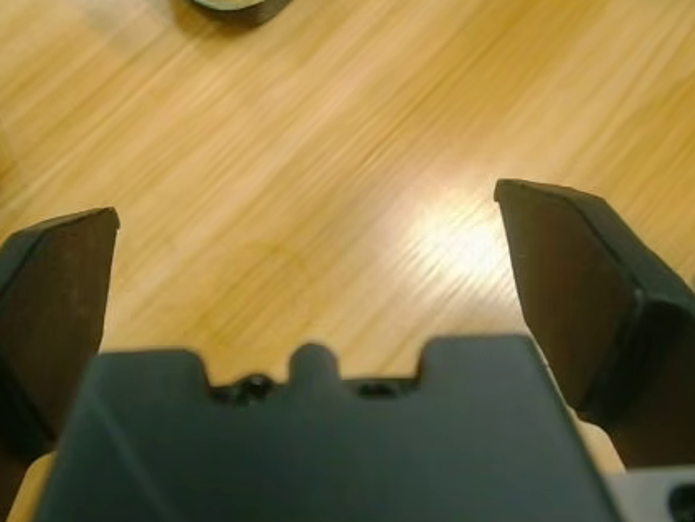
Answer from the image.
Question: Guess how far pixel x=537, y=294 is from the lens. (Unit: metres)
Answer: 0.108 metres

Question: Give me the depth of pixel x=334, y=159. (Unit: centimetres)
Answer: 28.1 centimetres

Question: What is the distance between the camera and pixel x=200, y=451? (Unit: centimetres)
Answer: 4.5 centimetres

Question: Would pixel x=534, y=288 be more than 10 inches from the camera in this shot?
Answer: no

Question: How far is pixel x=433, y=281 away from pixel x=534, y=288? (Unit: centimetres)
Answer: 16.5 centimetres

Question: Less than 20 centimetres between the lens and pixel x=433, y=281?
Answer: no

